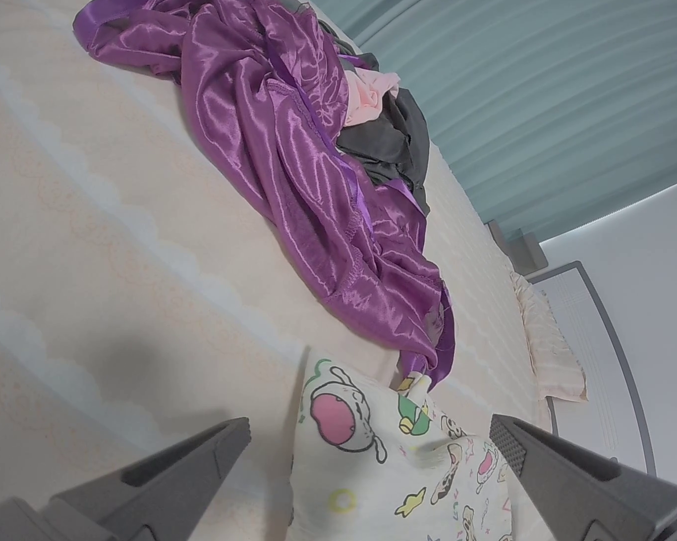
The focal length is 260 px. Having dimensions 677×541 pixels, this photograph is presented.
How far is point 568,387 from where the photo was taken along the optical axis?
2.567ft

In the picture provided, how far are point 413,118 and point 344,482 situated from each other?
47.4 cm

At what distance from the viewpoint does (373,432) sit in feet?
0.396

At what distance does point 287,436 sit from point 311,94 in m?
0.302

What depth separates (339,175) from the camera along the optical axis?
19.5cm

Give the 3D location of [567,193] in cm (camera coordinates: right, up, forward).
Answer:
(146.6, 54.6, 126.4)

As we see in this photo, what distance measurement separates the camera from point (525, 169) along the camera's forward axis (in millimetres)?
1247

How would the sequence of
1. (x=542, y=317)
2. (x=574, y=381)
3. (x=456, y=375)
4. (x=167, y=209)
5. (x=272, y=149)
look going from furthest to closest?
(x=542, y=317), (x=574, y=381), (x=456, y=375), (x=272, y=149), (x=167, y=209)

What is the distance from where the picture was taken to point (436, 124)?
1.226 metres

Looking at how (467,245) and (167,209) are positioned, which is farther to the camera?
(467,245)

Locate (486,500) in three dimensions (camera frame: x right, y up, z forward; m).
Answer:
(0.147, -0.236, 0.174)

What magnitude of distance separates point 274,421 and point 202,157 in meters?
0.173

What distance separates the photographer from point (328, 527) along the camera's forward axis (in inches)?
3.05

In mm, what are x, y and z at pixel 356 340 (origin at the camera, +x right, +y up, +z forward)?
(13, -54, 193)

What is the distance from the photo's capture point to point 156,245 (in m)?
0.120

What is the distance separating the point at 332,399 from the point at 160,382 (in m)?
0.084

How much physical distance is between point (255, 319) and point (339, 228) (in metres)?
0.084

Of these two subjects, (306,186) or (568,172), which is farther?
(568,172)

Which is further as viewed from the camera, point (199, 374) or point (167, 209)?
point (167, 209)

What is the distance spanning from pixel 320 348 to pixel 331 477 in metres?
0.083

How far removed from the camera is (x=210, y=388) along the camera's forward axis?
109 millimetres

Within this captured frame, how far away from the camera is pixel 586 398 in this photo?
765 millimetres

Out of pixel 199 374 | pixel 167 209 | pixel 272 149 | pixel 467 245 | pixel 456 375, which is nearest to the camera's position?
pixel 199 374
